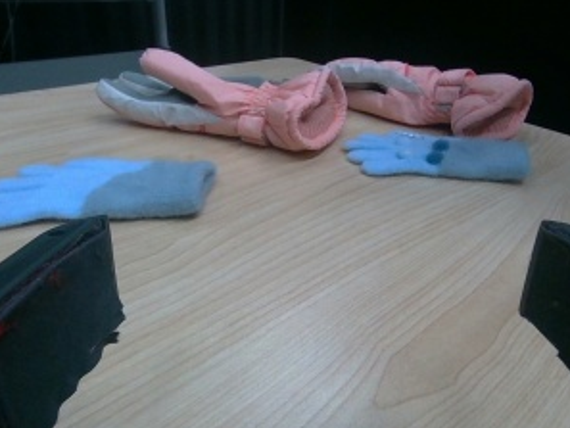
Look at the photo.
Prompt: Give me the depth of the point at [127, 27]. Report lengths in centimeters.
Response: Approximately 146.7 cm.

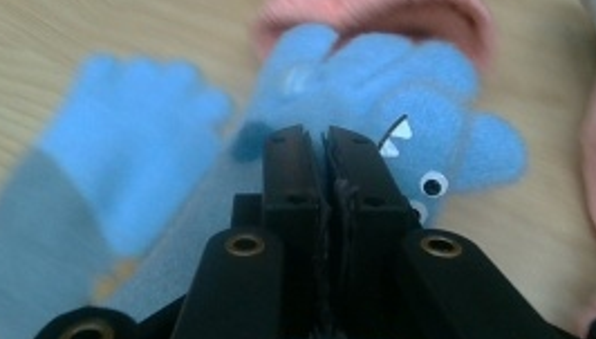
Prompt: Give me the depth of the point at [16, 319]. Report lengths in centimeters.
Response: Approximately 15.0 cm.

